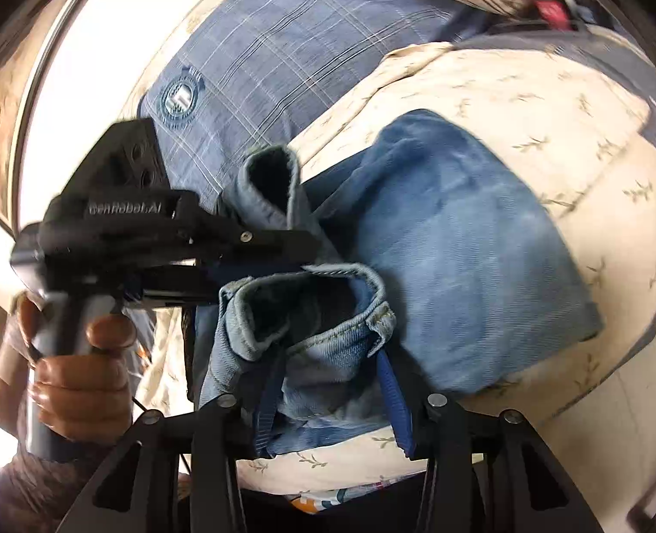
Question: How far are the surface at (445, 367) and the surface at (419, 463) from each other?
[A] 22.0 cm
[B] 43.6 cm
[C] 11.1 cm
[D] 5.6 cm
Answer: D

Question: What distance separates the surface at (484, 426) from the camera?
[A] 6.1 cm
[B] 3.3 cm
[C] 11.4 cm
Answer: A

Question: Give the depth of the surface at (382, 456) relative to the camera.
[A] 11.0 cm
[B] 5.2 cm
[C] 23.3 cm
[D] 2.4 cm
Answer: A

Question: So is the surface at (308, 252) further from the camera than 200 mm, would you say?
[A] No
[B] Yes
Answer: A

